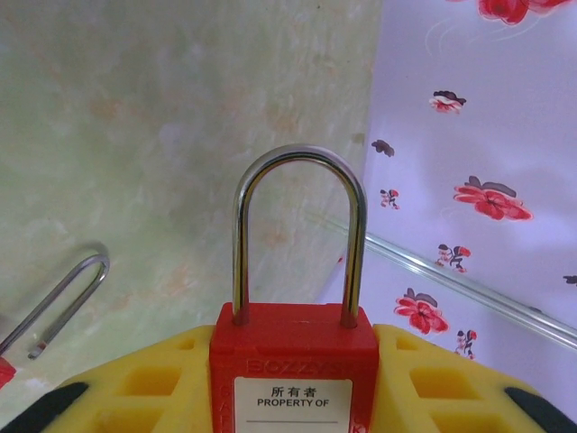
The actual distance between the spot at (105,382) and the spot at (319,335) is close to 4.2 cm.
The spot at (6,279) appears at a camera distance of 14.8 cm.
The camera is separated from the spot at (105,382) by 6.4 cm.
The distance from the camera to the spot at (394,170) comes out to 64.3 cm.
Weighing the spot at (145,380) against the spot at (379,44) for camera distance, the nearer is the spot at (145,380).
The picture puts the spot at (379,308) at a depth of 80.4 cm.
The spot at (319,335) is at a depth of 7.7 cm.
